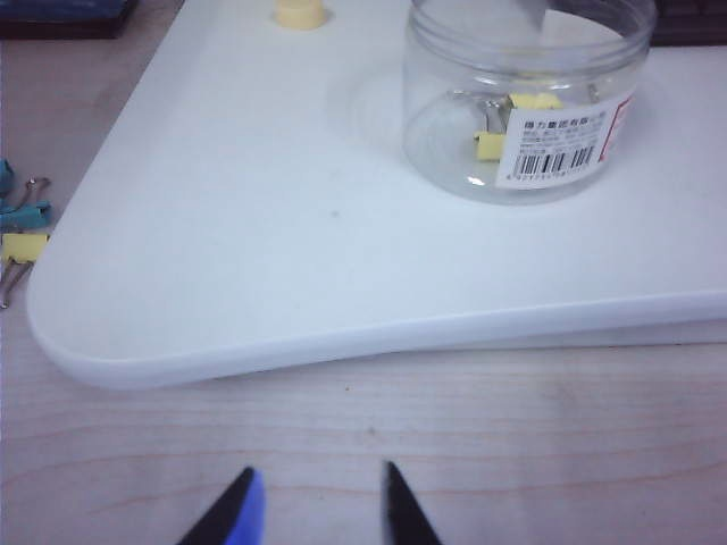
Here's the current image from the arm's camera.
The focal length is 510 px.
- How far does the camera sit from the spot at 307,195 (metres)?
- 0.228 metres
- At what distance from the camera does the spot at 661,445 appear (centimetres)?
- 20.7 centimetres
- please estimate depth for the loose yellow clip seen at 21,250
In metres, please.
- 0.282 metres
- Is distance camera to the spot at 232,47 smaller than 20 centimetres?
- no
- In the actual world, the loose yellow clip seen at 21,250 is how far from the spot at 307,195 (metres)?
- 0.172 metres
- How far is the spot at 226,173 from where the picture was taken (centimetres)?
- 24.0 centimetres
